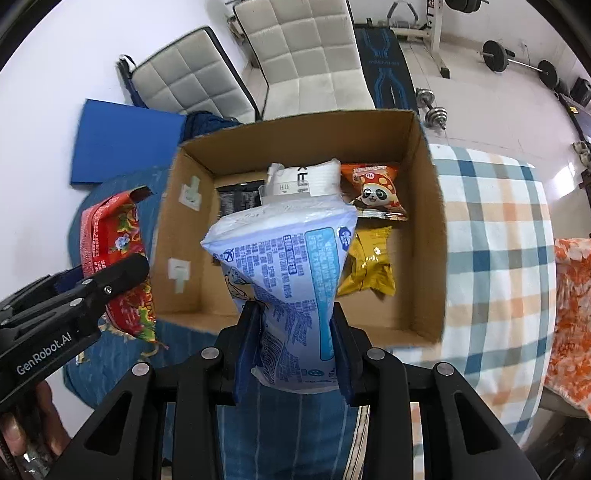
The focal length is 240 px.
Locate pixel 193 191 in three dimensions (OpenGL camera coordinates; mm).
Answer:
(-162, 79, -347)

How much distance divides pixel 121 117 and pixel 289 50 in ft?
2.161

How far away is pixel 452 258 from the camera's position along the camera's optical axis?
0.271 meters

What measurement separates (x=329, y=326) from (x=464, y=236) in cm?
28.7

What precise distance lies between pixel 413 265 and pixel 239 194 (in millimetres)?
266

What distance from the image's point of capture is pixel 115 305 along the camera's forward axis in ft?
0.386

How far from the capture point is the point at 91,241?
0.105m

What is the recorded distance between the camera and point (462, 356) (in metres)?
0.236

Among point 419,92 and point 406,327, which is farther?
point 419,92

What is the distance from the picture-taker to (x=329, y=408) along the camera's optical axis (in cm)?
27.2

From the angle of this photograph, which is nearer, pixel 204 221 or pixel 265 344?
pixel 265 344

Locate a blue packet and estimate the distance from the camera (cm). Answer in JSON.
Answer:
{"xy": [289, 278], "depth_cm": 8.9}

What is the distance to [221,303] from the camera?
34.5cm

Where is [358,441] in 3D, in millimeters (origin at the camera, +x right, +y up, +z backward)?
(95, -298, -245)

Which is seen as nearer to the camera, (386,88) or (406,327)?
(406,327)

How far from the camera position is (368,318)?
0.284m

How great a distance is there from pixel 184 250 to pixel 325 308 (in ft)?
0.984

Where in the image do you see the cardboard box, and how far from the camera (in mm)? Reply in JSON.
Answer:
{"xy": [427, 217], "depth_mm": 229}

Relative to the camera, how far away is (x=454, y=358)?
0.240 metres
